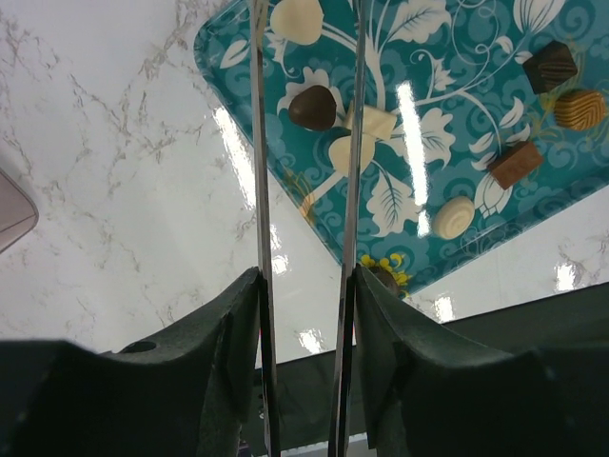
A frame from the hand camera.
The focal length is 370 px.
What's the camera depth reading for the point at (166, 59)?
10.6 inches from the camera.
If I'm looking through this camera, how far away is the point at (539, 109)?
11.1 inches.
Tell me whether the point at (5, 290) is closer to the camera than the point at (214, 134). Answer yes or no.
No
